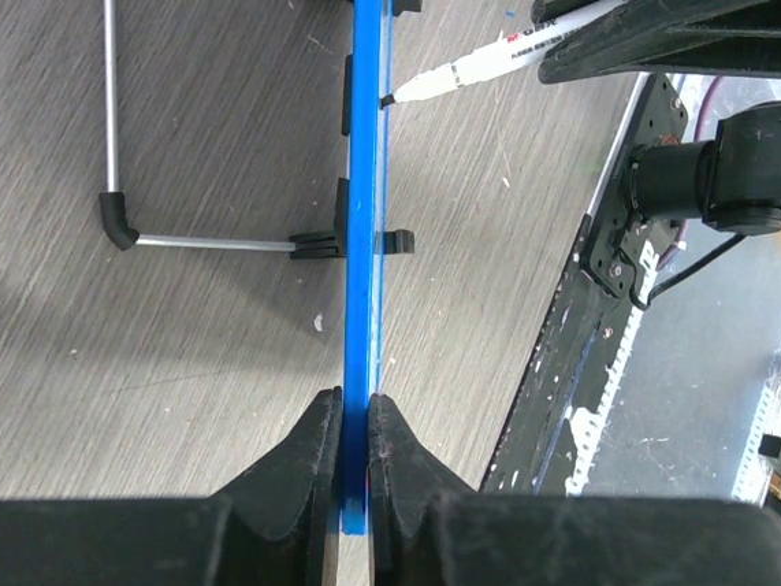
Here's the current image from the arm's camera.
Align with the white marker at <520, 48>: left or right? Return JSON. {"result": "right"}
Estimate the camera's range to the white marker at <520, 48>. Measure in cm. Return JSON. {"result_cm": 18.0}
